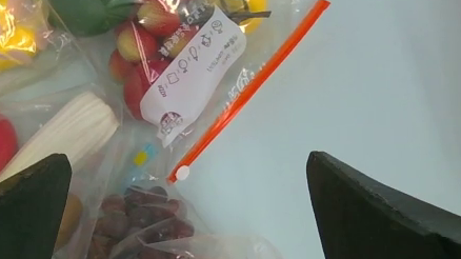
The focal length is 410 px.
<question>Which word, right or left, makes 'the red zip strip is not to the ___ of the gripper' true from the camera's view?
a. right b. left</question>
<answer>b</answer>
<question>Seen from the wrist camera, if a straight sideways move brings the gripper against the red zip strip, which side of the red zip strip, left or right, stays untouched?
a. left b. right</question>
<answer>b</answer>
